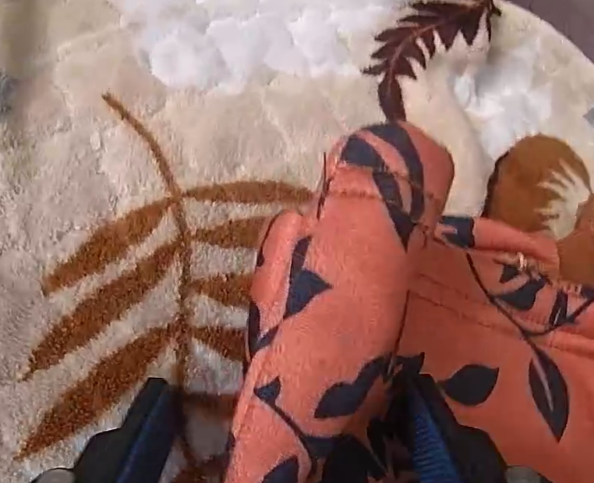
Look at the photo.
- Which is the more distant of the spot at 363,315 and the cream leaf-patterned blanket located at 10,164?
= cream leaf-patterned blanket located at 10,164
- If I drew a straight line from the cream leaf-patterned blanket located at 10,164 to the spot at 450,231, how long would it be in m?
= 0.153
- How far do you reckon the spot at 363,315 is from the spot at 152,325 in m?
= 0.070
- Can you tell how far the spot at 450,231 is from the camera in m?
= 0.169
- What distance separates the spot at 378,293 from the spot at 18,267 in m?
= 0.102
